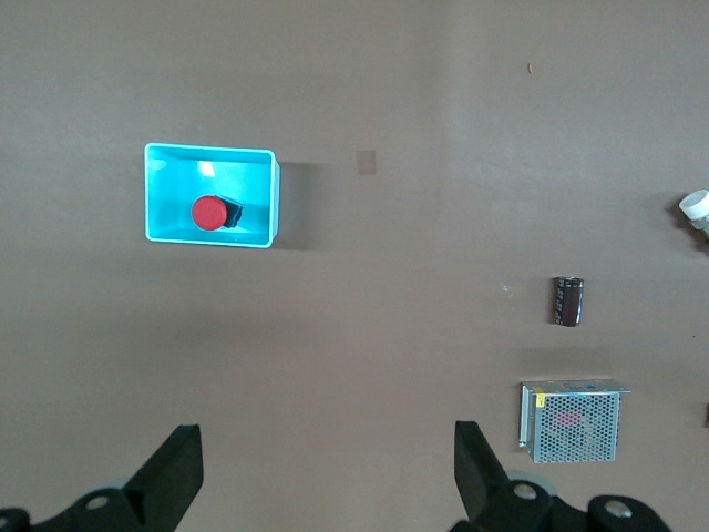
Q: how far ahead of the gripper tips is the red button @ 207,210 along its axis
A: about 12.6 in
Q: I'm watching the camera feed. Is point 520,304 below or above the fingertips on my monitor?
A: above
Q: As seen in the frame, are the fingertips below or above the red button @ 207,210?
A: below
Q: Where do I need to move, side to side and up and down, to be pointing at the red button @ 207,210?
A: 6.2 in left; 4.0 in up
